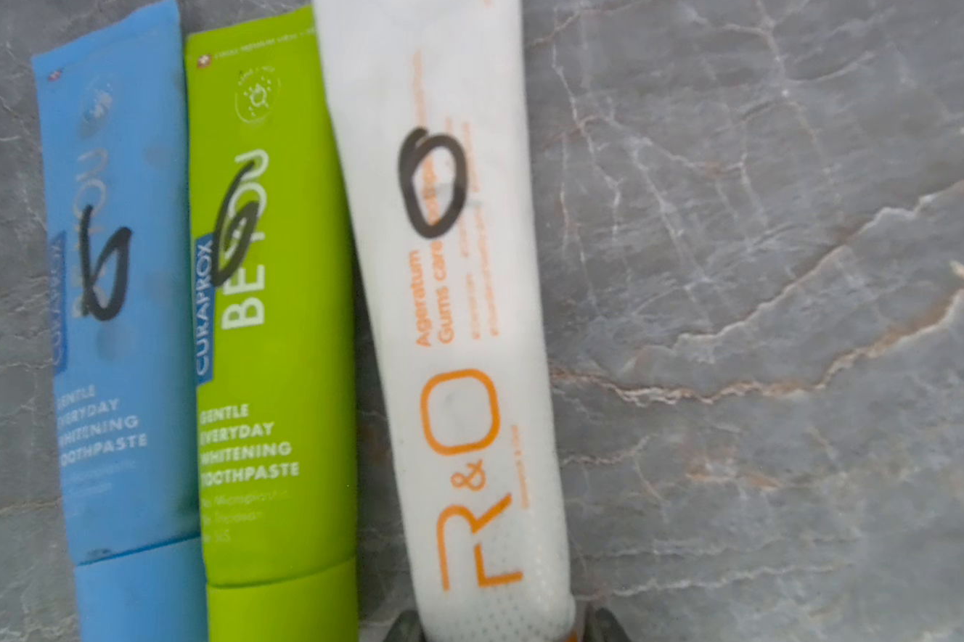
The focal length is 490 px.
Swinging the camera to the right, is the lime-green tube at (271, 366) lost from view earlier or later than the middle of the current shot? earlier
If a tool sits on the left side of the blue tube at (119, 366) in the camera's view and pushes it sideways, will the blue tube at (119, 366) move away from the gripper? no
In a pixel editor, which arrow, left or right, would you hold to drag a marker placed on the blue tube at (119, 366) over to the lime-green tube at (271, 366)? right
